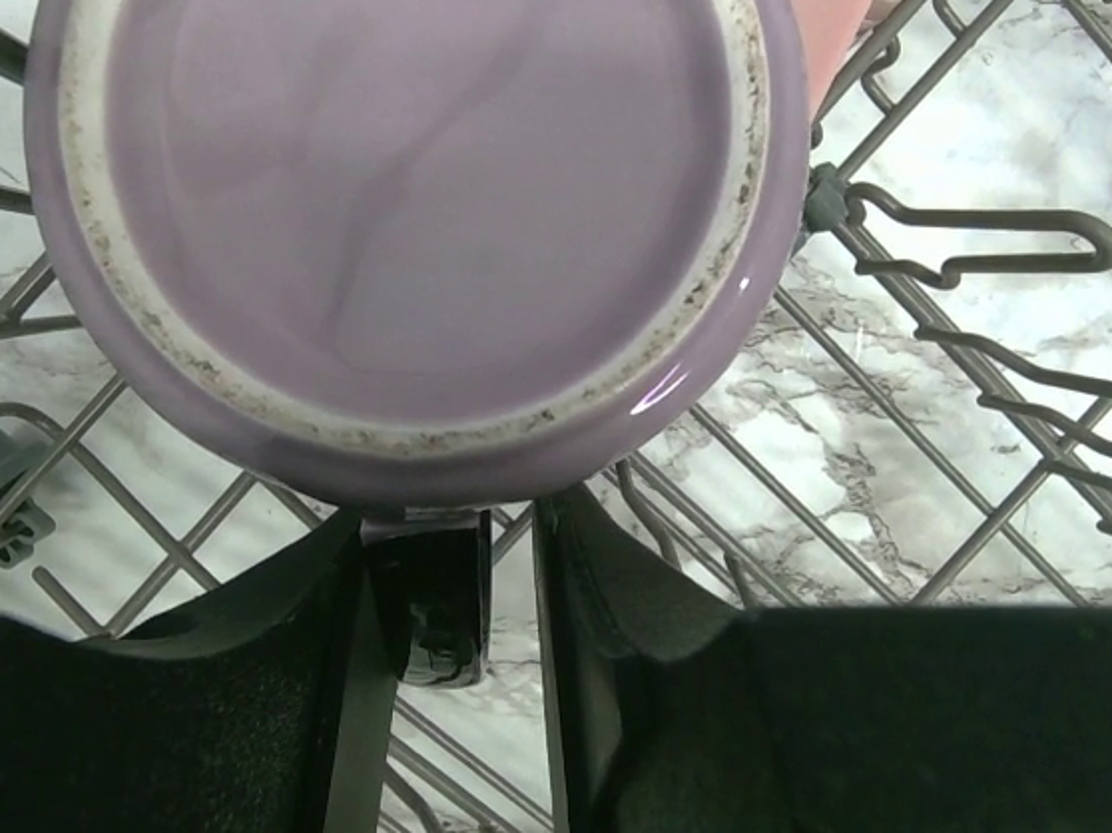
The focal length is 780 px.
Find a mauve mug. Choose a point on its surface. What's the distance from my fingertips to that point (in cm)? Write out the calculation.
Where the fingertips would meet: pixel (473, 478), depth ≈ 14.9 cm
Mauve mug: pixel (417, 182), depth ≈ 8.5 cm
Ahead = object depth - fingertip depth = 8.5 - 14.9 = -6.4 cm
Right of the fingertips ≈ -0.3 cm
Down from the fingertips ≈ -4.0 cm
Straight-line distance = sqrt(ahead^2 + right^2 + down^2) = sqrt((-6.4)^2 + (-0.3)^2 + (-4.0)^2) = 7.6 cm
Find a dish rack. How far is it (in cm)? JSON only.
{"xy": [917, 435], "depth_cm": 25.9}
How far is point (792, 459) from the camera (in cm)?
25.6
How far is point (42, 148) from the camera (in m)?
0.079
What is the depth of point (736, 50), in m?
0.078
